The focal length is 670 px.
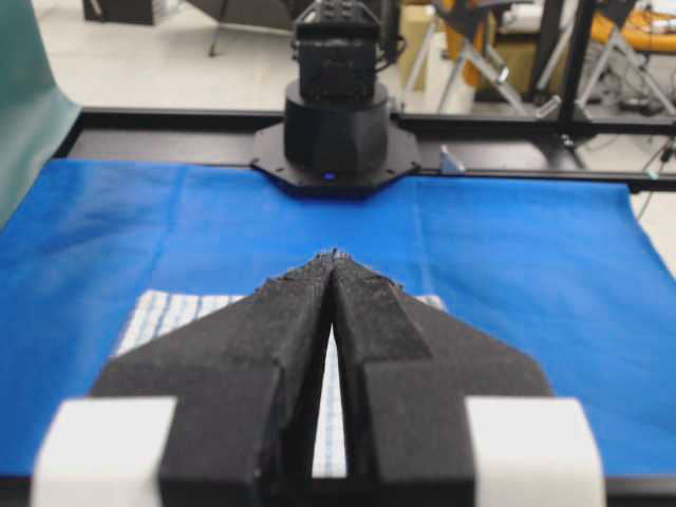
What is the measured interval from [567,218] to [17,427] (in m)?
0.72

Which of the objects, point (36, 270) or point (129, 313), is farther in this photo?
point (36, 270)

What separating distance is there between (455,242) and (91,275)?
1.172ft

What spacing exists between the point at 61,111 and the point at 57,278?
33.9 centimetres

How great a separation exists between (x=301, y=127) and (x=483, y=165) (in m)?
0.24

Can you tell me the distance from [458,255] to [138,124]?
482 mm

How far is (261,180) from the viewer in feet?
2.58

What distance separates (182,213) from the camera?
0.72 m

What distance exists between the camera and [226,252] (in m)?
0.66

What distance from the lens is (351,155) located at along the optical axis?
2.492ft

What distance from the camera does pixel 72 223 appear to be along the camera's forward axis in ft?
2.28

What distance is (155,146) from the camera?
847 mm

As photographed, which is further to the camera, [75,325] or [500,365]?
[75,325]

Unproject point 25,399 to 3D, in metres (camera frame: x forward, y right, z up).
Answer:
(0.090, -0.041, -0.021)

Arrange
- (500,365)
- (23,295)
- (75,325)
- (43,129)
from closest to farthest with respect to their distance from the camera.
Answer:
1. (500,365)
2. (75,325)
3. (23,295)
4. (43,129)

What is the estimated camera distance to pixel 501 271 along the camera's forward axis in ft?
2.10

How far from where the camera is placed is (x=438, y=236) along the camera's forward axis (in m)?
0.69

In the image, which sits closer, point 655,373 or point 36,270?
point 655,373

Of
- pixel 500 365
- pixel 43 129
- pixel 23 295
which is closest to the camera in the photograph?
pixel 500 365

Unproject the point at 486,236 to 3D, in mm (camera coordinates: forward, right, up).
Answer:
(698, 163, 10)

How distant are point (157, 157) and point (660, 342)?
2.541ft

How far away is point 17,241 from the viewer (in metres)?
0.66

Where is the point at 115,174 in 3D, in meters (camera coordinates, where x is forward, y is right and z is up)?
(0.784, -0.250, 0.083)
